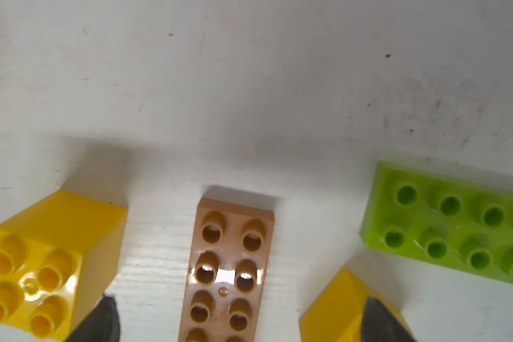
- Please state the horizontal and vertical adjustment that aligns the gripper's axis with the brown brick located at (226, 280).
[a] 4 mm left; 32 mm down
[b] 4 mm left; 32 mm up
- a
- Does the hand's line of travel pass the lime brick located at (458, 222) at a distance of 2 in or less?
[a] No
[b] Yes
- a
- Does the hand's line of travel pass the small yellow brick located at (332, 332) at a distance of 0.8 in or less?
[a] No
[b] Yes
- a
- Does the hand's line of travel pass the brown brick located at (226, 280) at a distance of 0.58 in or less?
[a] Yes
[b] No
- b
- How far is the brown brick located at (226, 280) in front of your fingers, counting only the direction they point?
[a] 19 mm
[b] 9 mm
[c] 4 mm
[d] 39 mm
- d
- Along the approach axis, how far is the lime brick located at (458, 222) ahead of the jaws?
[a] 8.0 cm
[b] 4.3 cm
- b
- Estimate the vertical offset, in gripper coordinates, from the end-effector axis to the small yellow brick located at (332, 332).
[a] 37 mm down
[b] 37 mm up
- a
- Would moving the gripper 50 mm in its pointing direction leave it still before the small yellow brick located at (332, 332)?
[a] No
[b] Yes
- a
